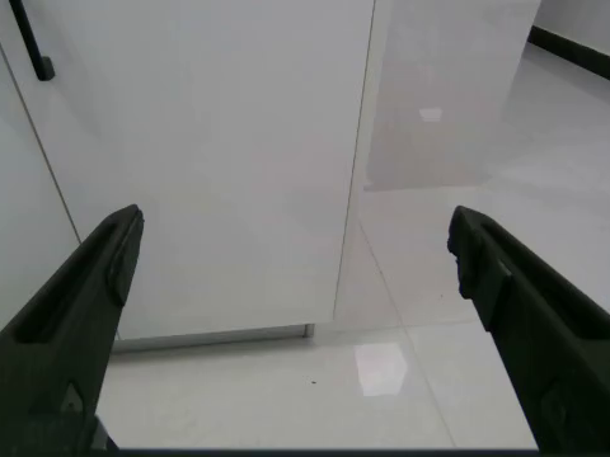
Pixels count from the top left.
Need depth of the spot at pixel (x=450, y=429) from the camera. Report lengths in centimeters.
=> I'd estimate 72.1 cm.
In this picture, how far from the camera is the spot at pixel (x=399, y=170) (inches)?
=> It's about 51.6 in away.
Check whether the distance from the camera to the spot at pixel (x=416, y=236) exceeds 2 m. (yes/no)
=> No
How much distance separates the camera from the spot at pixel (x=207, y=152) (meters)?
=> About 0.507 m.
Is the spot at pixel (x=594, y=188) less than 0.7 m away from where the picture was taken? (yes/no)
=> No
